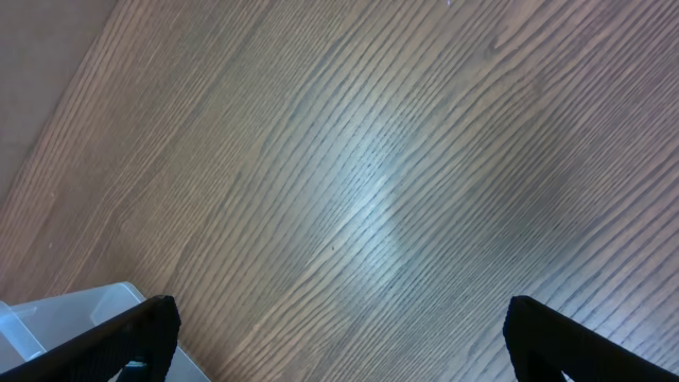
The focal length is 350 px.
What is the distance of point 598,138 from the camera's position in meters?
0.285

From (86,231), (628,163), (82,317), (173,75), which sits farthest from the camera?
(86,231)

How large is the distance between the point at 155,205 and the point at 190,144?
85 mm

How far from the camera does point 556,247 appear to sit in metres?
0.295

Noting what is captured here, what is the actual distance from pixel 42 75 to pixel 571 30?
56.3 cm

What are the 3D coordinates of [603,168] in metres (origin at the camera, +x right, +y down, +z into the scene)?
(0.223, -0.018, 0.285)

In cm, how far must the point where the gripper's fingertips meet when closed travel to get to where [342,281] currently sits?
25.8

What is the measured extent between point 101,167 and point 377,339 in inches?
15.10

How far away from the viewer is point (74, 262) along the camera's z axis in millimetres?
438

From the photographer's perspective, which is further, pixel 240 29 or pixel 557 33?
pixel 240 29

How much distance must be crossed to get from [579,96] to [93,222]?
0.542 meters

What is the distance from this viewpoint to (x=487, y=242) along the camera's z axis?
0.310m

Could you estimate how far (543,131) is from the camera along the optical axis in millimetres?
295

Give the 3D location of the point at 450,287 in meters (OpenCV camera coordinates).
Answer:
(0.106, 0.091, 0.319)

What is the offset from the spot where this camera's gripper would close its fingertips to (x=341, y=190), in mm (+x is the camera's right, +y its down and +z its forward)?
(5, -34, 249)

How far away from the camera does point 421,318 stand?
1.073ft

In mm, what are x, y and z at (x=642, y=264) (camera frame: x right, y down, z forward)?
(251, 62, 280)

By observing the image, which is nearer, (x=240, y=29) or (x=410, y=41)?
(x=410, y=41)

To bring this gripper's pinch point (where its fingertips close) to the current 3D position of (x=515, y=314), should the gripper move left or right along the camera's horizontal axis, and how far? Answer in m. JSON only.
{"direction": "right", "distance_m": 0.047}

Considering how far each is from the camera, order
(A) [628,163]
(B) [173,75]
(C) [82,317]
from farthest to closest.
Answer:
(B) [173,75], (C) [82,317], (A) [628,163]

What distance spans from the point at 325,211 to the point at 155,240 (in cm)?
21.3

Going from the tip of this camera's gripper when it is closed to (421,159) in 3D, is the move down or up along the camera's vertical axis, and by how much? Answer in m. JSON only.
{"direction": "up", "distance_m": 0.063}

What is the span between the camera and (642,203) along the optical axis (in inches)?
10.95

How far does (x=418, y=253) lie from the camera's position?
32.6 cm

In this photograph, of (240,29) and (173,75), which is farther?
(173,75)

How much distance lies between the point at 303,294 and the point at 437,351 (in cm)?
14.1

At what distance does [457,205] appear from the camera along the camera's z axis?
0.315 meters
